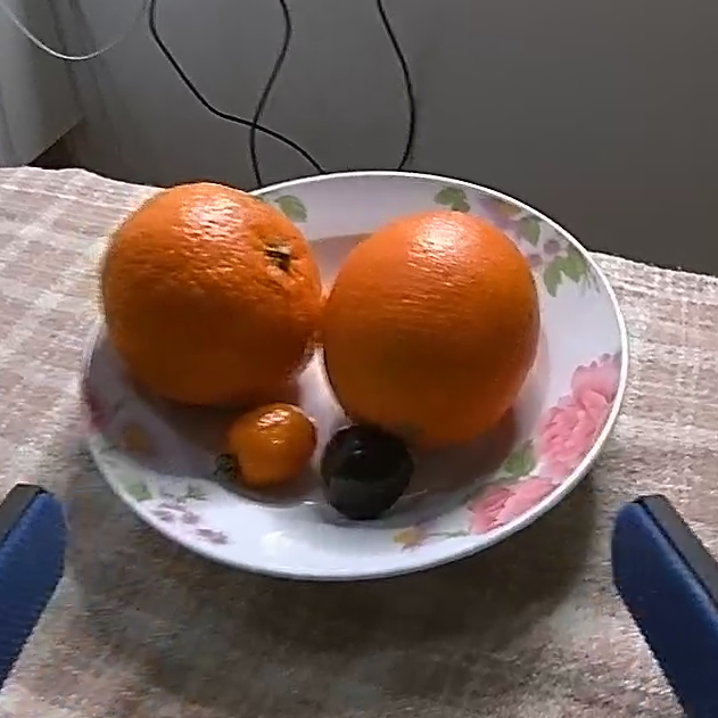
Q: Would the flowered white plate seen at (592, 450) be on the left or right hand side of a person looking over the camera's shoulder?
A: right
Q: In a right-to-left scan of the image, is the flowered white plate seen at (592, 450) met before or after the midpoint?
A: before
